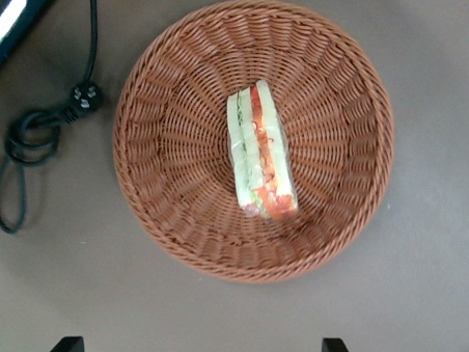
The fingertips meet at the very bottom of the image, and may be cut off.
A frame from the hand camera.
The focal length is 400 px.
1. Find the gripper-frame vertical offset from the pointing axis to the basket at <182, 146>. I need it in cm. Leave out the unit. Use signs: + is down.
-7.8
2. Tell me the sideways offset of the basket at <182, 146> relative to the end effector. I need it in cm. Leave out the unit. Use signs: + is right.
-4.9
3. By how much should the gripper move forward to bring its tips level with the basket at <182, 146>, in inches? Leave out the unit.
12.7
